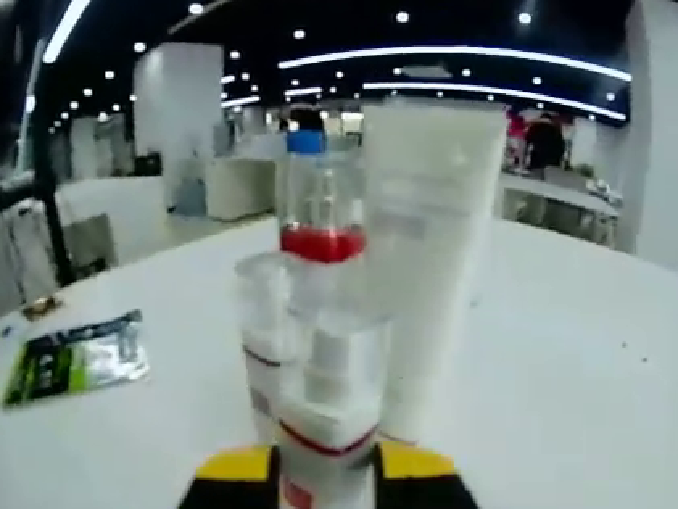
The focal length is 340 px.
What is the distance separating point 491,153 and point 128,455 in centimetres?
25.2

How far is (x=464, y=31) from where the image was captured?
11.475ft

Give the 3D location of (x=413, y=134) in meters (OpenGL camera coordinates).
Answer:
(0.027, 0.045, -0.117)

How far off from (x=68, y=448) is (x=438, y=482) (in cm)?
23.5

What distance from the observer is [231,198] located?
351.2 centimetres

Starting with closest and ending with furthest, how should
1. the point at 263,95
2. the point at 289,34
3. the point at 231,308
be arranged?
the point at 231,308
the point at 289,34
the point at 263,95

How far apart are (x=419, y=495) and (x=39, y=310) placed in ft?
1.627

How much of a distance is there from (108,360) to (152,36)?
4.732 m

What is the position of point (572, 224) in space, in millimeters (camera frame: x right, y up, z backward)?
(2093, 333, -2507)

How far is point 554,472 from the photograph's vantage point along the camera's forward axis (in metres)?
0.147

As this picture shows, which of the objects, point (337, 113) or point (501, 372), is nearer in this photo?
point (501, 372)

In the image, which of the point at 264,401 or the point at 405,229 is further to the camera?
the point at 264,401

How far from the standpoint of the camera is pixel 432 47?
13.145 feet

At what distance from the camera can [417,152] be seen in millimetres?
118

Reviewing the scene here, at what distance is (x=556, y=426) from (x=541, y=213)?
2.980 metres

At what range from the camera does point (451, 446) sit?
0.180m

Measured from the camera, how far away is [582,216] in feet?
7.977

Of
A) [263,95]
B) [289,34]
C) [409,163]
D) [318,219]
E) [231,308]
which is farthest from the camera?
[263,95]

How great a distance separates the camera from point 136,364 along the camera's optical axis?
0.800 feet

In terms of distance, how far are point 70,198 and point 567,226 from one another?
367.1cm

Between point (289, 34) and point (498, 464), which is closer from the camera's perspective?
point (498, 464)

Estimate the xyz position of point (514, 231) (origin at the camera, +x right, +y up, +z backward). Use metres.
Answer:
(0.417, 0.065, -0.728)

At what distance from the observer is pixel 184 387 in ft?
0.738
